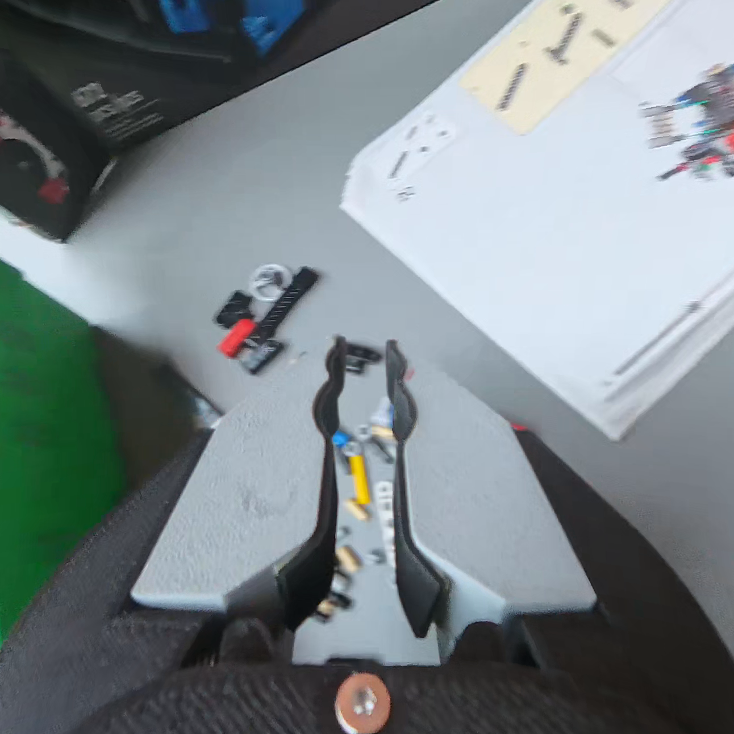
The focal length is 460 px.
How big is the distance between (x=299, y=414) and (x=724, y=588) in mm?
205

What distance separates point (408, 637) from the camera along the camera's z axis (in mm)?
202

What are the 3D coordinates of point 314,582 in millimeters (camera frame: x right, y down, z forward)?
(-8, 35, 72)

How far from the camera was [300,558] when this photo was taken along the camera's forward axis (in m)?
0.068

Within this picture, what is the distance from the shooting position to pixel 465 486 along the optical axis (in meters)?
0.081

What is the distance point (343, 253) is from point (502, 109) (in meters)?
0.122

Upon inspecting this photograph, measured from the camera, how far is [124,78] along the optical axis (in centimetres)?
26.8

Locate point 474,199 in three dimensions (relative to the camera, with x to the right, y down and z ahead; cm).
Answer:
(5.9, -9.1, 25.5)

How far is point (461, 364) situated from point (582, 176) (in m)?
0.120

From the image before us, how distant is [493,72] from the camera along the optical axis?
0.894ft

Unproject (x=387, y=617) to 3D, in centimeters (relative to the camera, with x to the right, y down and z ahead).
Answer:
(1.0, 11.5, 20.6)

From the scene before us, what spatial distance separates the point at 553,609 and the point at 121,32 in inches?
12.60

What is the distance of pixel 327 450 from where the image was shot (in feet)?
0.298

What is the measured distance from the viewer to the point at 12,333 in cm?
19.8

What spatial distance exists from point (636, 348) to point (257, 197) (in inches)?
8.81

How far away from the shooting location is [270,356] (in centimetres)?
24.5

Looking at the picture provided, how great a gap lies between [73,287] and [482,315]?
0.245 meters

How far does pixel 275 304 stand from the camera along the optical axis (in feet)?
0.819
